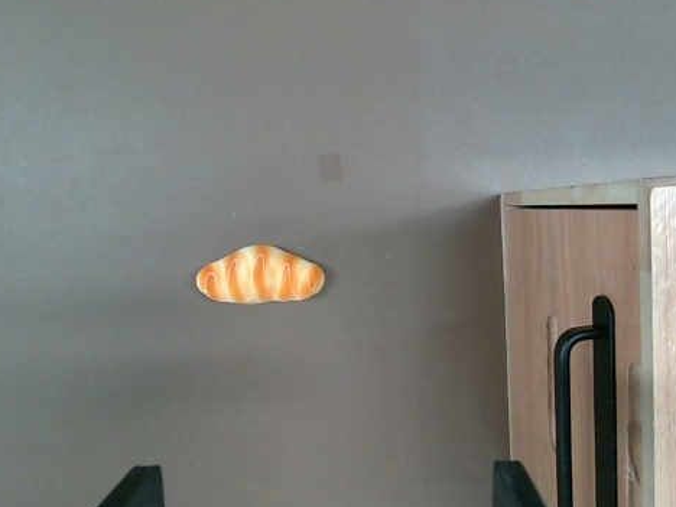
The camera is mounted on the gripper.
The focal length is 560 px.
> Depth reading at point (627, 371)?
A. 16.3 cm
B. 33.5 cm
B.
> Which has more distance from the camera: point (633, 423) or point (267, 335)?
A. point (633, 423)
B. point (267, 335)
B.
> In this picture, how far from the camera is point (562, 387)?
A. 36.2 cm
B. 67.2 cm
C. 19.5 cm
D. 124.7 cm
A.
> How far from the camera would you say point (663, 48) is?
A. 128.8 cm
B. 59.6 cm
B.
> Estimate depth: point (529, 172).
A. 61.2 cm
B. 89.0 cm
A.
